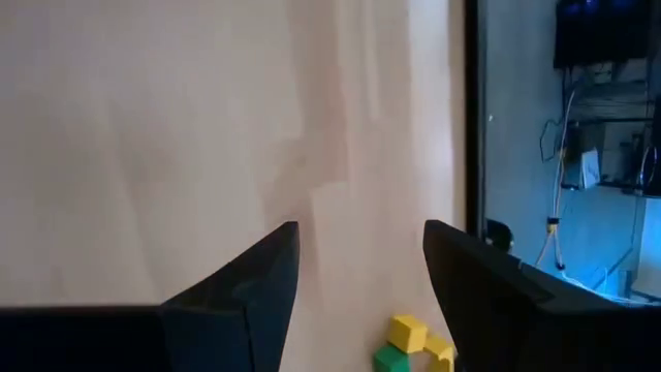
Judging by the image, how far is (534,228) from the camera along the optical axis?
8.210 feet

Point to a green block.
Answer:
(389, 360)

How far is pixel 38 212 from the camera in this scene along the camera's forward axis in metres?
0.198

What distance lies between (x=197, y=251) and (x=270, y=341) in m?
0.202

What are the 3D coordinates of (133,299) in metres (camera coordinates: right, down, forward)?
(-0.138, 0.079, 0.234)

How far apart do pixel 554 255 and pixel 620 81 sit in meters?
1.424

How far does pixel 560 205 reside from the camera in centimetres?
270.7

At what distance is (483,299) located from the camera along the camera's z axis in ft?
0.246

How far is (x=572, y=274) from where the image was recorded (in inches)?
120.57

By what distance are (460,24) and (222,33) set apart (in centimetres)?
29.2

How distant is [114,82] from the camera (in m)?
0.211

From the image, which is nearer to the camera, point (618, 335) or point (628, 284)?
point (618, 335)

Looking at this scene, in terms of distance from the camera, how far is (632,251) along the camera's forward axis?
412.4 centimetres

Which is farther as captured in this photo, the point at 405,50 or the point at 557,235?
the point at 557,235

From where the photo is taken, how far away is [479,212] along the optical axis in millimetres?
458

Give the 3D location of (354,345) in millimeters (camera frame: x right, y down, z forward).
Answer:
(27, 175, 367)

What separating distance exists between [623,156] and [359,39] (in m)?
3.575
